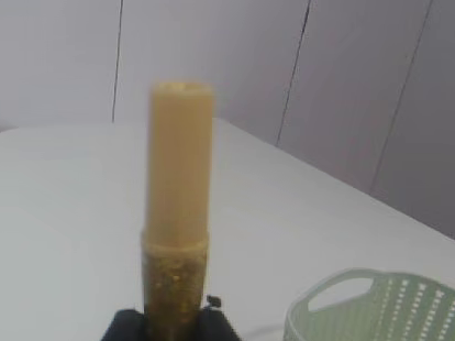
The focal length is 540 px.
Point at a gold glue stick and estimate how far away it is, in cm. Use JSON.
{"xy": [178, 234], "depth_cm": 10.7}
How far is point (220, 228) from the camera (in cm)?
64.2
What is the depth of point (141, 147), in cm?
85.5
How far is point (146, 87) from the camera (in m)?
0.959
